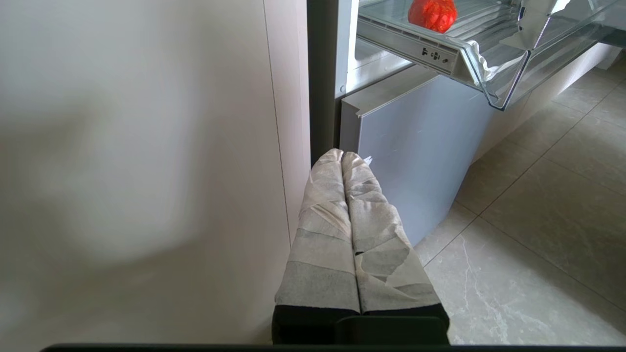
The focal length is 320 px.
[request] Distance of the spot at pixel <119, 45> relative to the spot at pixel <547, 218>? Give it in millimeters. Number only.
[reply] 1591
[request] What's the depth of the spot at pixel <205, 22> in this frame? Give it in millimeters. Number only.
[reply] 348
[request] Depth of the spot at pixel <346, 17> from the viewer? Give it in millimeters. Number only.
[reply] 457
